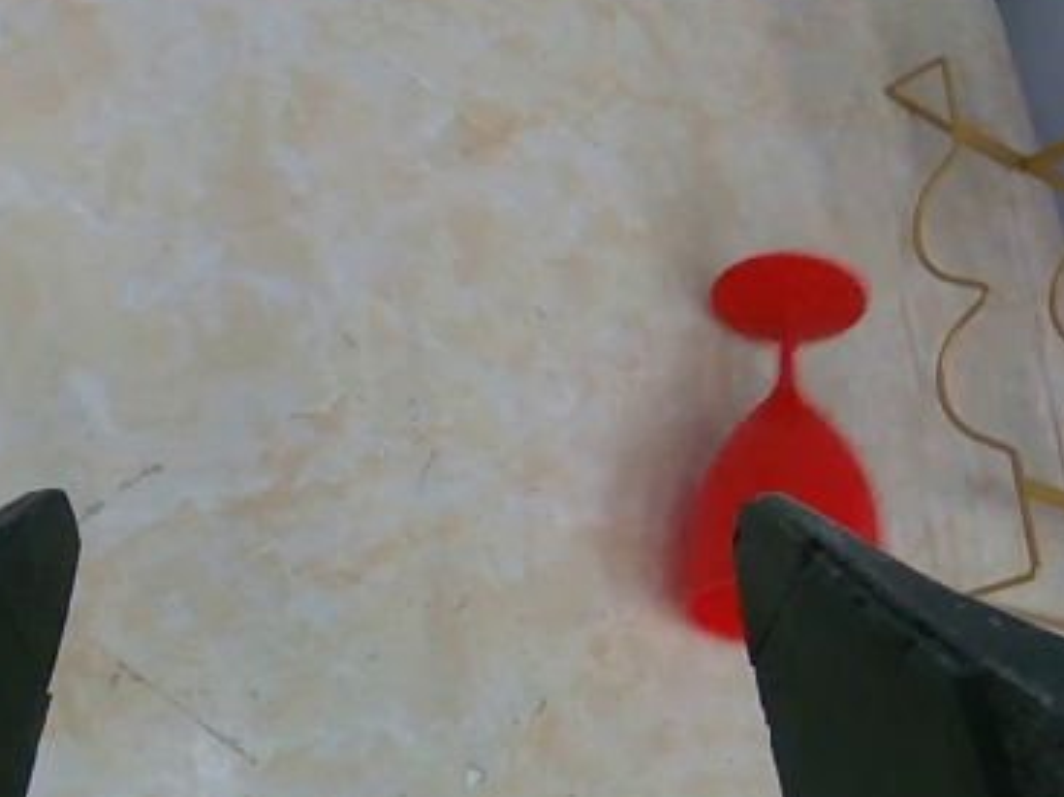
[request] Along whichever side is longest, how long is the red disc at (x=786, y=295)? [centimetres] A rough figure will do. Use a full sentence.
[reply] The true length of the red disc at (x=786, y=295), not its pixel size, is 7 cm.
